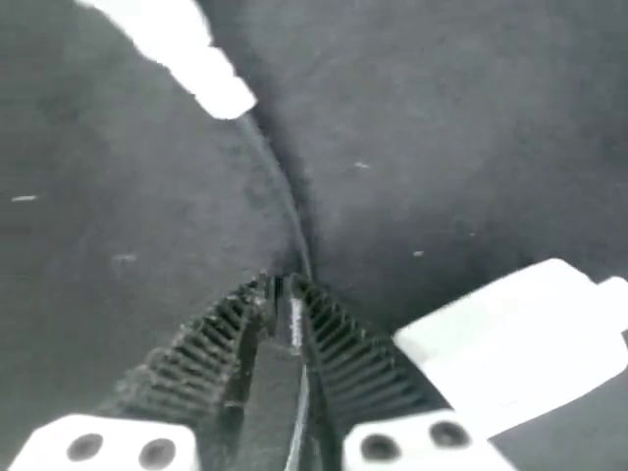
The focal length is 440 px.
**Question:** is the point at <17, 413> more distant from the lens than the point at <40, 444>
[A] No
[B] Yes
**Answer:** B

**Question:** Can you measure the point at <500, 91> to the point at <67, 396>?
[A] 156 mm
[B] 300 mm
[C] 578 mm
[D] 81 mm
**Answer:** A

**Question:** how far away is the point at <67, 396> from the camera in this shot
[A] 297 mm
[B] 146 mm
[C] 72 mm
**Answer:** B

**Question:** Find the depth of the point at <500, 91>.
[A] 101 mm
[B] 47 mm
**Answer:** A

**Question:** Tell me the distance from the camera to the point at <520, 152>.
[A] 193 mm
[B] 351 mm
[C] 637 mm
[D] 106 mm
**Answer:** D

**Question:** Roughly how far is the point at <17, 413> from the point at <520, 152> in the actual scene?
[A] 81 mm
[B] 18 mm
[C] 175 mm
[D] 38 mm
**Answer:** C

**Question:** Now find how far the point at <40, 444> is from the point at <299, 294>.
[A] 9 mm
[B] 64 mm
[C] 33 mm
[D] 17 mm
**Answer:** B

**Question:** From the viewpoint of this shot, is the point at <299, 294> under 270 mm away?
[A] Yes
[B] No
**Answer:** A

